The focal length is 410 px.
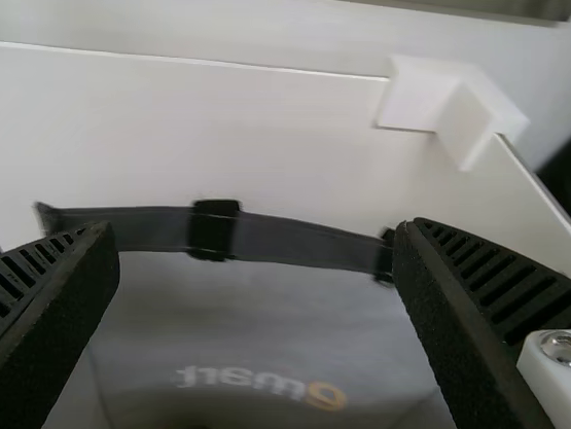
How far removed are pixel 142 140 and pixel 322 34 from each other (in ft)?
0.88

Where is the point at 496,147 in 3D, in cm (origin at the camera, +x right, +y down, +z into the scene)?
(18.6, -5.9, 35.3)

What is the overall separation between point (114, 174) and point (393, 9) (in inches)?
15.26

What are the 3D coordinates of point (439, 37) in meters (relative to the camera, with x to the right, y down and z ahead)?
(0.206, -0.236, 0.530)

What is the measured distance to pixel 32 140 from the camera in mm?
383

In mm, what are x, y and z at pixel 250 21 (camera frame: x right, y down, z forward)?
(-42, -235, 484)

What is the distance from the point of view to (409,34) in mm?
521

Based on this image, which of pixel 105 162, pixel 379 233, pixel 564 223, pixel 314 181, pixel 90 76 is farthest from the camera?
pixel 379 233

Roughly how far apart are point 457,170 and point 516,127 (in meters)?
0.07

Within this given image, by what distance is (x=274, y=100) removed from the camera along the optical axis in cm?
38.5

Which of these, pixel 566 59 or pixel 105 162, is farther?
pixel 566 59

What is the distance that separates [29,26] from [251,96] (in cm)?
29.4

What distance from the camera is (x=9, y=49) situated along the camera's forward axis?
1.057 ft

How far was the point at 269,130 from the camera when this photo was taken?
408 millimetres

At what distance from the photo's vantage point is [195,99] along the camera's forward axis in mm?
374

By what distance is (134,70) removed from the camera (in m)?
0.35

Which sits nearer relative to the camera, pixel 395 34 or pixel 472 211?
pixel 472 211

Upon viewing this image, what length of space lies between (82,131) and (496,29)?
52.7 centimetres

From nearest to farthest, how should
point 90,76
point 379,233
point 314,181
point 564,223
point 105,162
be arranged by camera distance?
point 564,223 → point 90,76 → point 105,162 → point 314,181 → point 379,233

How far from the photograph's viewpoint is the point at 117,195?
44.7 cm

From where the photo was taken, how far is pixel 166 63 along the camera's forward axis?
13.65 inches

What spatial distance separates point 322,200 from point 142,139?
0.21 meters

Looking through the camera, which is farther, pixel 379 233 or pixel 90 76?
pixel 379 233
